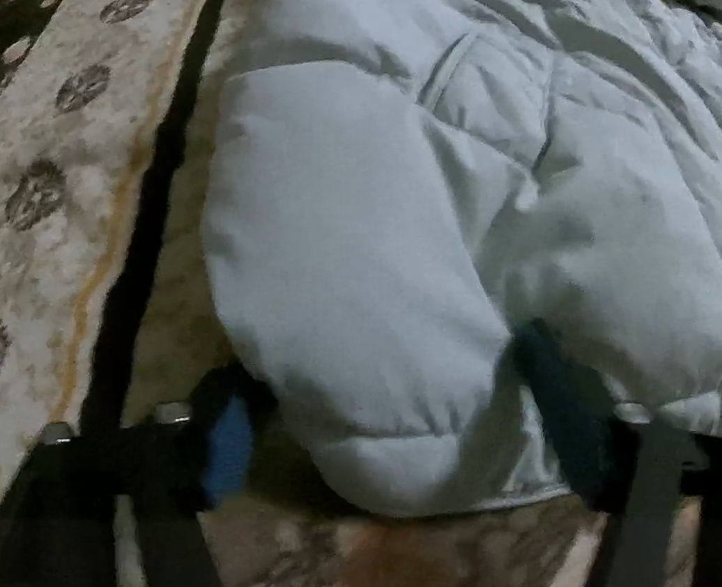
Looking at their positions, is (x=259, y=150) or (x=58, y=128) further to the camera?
(x=58, y=128)

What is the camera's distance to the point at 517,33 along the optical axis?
0.673 ft

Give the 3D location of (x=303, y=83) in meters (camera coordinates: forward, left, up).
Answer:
(0.119, 0.019, 0.063)

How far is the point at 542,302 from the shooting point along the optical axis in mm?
114

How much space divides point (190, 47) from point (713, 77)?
1.237 feet

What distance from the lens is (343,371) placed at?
0.318 feet

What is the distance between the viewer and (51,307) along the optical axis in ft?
0.49

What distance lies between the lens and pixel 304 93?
0.12 m

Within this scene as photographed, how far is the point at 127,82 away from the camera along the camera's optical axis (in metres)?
0.23

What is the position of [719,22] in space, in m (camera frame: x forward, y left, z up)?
(0.249, -0.354, 0.252)

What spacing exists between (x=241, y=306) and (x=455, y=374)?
0.175ft

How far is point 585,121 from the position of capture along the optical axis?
136 mm

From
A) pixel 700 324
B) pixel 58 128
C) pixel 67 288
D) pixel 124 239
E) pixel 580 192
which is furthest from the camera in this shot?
pixel 58 128

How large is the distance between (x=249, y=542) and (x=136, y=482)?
50mm

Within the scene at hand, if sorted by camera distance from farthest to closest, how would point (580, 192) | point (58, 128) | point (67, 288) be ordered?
point (58, 128), point (67, 288), point (580, 192)

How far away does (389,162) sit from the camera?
114 mm

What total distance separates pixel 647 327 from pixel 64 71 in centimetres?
37.1

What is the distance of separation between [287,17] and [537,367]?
140mm

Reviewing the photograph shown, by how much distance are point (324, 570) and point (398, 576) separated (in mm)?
20

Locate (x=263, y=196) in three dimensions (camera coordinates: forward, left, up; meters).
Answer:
(0.107, 0.025, 0.024)

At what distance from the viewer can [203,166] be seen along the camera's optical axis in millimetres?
201

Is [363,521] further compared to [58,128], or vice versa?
[58,128]
